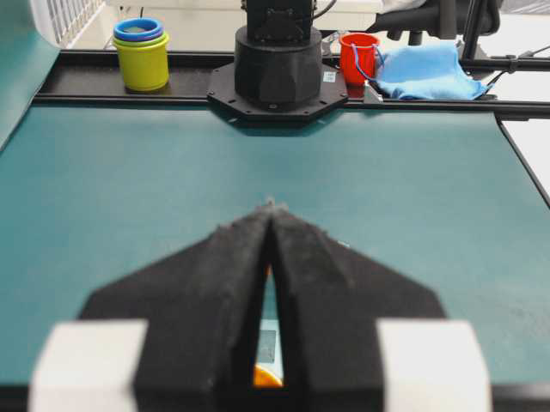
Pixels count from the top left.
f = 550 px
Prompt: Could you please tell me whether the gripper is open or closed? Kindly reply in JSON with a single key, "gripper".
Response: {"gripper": "closed"}

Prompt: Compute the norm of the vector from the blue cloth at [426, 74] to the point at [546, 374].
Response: 22.0 in.

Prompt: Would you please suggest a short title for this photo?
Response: Robot gripper over a teal table

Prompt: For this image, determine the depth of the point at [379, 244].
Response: 22.6 in.

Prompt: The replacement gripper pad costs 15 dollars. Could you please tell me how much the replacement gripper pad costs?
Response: 15 dollars

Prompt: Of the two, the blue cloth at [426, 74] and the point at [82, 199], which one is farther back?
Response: The blue cloth at [426, 74].

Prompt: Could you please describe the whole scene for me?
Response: A dark gripper with white parts on either side reaches over a teal table, partly hiding a small light-coloured item with an orange part. Along the far edge are a yellow container with blue ones stacked in it, a black robot base, a red cup and a blue cloth.

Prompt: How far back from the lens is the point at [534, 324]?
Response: 19.4 in.

